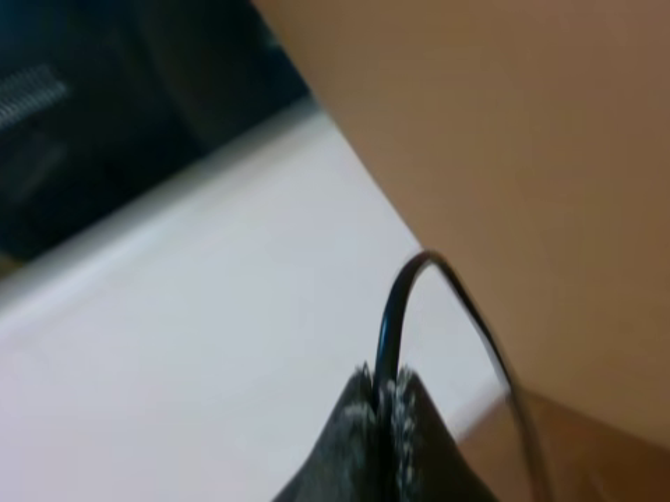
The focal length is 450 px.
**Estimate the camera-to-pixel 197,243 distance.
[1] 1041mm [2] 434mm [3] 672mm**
2

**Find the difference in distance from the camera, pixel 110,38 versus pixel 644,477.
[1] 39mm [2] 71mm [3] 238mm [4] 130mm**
4

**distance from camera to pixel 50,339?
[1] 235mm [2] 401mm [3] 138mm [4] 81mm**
2

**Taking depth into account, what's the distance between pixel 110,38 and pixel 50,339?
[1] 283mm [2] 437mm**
1

